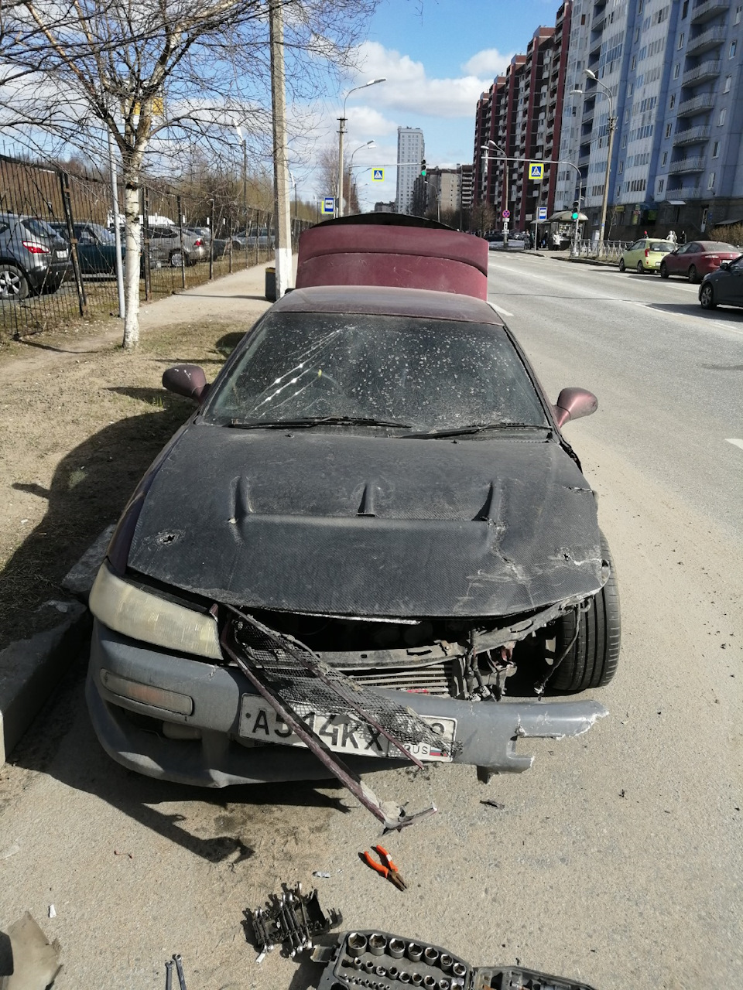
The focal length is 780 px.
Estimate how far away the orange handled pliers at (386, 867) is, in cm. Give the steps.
Edges: (365, 851), (405, 890)
Physical size across the line of sight: about 17.8 cm
Apparent size = sqrt((405 - 365)^2 + (890 - 851)^2) = 56 px
Distance from the camera = focal length * physical size / apparent size = 780 * 17.8 / 56 = 247.9 cm
